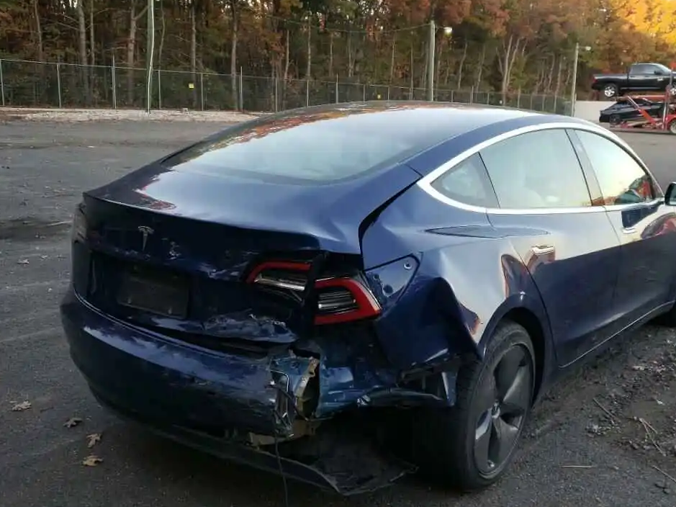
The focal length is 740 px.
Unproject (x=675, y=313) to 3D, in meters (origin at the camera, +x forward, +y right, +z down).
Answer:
(5.33, 2.51, 0.45)

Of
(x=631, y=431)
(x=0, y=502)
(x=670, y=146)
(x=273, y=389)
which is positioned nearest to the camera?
(x=273, y=389)

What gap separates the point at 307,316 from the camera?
267cm

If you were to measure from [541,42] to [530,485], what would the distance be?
7358 centimetres

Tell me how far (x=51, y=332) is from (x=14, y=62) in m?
34.3

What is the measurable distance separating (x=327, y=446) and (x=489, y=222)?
3.95 ft

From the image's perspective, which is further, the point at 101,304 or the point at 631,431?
the point at 631,431

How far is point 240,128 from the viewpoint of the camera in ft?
13.7

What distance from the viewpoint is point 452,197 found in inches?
126

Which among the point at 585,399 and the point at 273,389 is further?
the point at 585,399

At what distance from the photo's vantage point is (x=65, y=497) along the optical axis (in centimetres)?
315

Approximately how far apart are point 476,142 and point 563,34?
7197 cm

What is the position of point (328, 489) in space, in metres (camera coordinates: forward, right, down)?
(2.79, -0.03, 0.89)

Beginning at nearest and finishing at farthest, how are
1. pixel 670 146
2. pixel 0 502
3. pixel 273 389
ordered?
pixel 273 389, pixel 0 502, pixel 670 146

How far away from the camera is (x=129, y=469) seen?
3.36 metres

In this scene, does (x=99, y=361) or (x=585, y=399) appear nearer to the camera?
(x=99, y=361)

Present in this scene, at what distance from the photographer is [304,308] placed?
8.75 feet

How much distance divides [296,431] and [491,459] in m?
1.01

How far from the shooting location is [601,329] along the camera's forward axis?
4.03 metres

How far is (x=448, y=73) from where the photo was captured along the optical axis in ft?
211

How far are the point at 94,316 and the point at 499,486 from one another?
1.93 metres

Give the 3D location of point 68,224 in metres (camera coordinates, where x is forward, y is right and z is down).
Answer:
(8.48, -3.00, -0.32)

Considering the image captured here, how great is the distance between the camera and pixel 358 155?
133 inches
